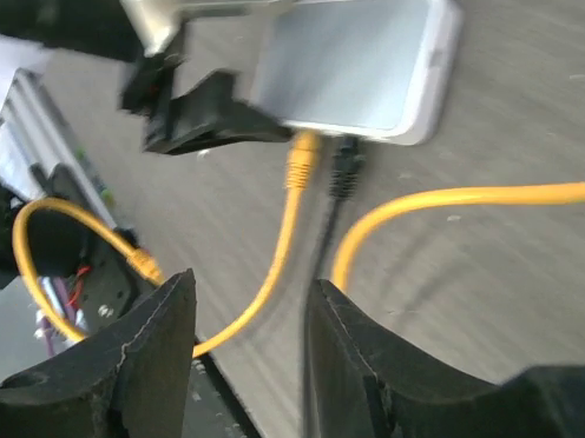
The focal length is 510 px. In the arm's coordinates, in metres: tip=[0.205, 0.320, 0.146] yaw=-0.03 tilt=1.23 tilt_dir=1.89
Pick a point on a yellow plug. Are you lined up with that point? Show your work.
Yellow plug: pixel (303, 154)
Spot straight below the gripper: (442, 307)
Offset right in the picture ≈ -0.063 m
Offset up in the picture ≈ 0.085 m
Picture right, in the arm's axes = (cos(yaw), sin(yaw)) = (cos(-0.03), sin(-0.03)) = (1.000, -0.030)
Picture up, in the arm's axes = (-sin(yaw), cos(yaw)) = (0.030, 1.000)
Move = offset right * picture right + offset up * picture up = -0.063 * (1.000, -0.030) + 0.085 * (0.030, 1.000) = (-0.060, 0.087) m
New position = tip + move = (0.205, 0.320) + (-0.060, 0.087) = (0.145, 0.407) m
Length of the move = sqrt((-0.060)^2 + 0.087^2) = 0.106 m
Lined up (within 0.02 m)? 0.106 >= 0.02, so no
